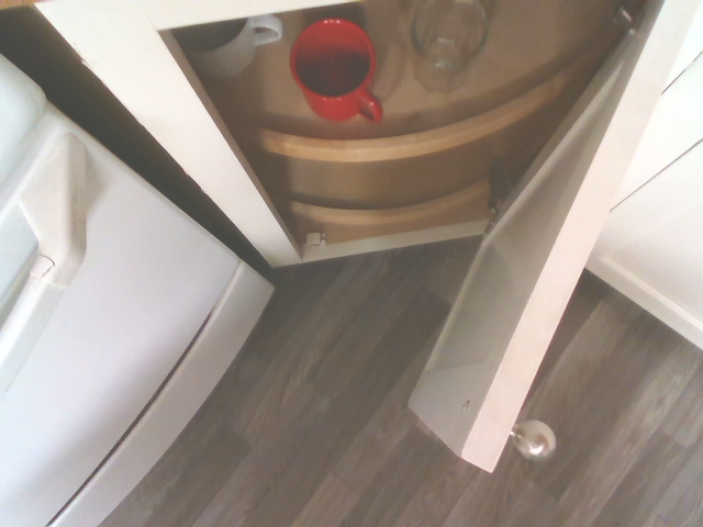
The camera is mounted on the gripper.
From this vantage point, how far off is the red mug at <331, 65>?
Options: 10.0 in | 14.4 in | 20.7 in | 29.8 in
29.8 in
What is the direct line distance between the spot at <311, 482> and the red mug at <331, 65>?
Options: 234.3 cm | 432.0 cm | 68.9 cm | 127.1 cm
68.9 cm
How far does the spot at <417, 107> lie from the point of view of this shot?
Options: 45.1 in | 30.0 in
30.0 in
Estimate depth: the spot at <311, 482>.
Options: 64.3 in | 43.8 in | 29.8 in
43.8 in
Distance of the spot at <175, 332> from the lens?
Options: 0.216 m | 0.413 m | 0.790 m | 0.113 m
0.790 m
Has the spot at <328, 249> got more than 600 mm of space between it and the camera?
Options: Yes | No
Yes
